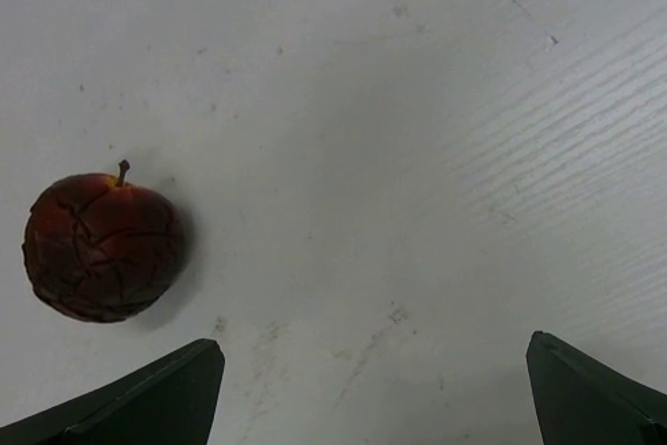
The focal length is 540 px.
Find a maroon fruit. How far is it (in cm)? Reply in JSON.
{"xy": [102, 247], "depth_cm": 22.6}
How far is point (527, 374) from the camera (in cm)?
21.5
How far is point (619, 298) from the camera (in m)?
0.20
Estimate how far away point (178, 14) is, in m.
0.27
